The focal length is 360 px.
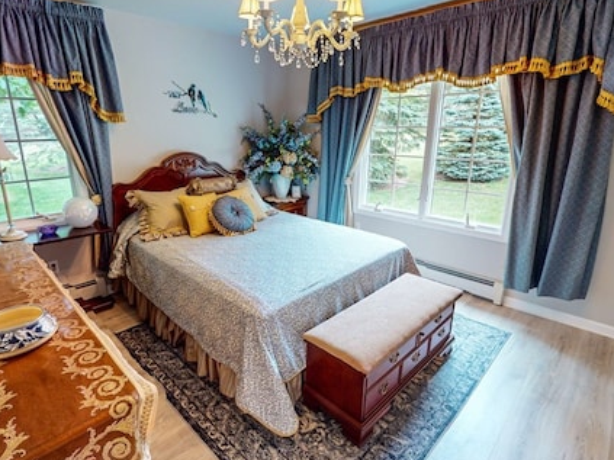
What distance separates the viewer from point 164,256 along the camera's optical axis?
2389mm

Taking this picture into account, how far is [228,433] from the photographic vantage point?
1.82 metres

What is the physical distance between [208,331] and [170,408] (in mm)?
456

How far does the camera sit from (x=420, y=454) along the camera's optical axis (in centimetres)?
180

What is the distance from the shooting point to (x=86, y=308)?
2.84m

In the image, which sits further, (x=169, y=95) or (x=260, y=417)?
(x=169, y=95)

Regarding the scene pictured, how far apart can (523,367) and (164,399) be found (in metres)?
2.21

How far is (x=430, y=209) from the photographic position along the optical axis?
3.56 metres

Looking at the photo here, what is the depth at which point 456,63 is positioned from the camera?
9.68 ft

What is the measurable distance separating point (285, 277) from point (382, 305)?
0.57 metres

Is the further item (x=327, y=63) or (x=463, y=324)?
(x=327, y=63)

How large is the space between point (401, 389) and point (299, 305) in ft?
2.48

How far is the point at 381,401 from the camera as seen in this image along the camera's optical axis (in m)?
1.90

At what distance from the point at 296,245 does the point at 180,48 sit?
2.13 metres

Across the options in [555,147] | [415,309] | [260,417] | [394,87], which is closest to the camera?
[260,417]

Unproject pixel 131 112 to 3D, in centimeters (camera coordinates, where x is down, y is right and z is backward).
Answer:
(-101, -152, -296)

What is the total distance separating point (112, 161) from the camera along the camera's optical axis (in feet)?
9.62

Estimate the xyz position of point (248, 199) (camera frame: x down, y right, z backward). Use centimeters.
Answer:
(-28, -54, -326)

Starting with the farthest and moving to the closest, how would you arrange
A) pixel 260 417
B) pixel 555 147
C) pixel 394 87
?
1. pixel 394 87
2. pixel 555 147
3. pixel 260 417

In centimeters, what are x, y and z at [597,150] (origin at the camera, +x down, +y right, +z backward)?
(-54, 191, -262)

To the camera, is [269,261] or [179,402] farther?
[269,261]

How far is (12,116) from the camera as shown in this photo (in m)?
2.46

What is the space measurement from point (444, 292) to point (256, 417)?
132 cm
